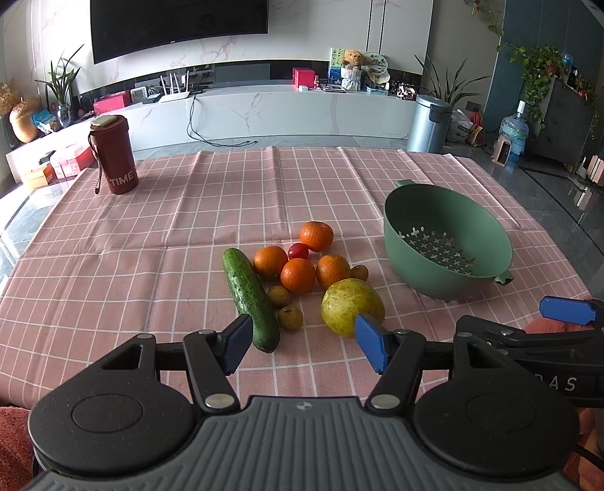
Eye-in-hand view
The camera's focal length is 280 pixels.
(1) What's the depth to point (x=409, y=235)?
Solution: 44 centimetres.
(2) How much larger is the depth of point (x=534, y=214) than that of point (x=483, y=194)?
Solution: 77 centimetres.
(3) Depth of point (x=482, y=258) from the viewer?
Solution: 37 centimetres.
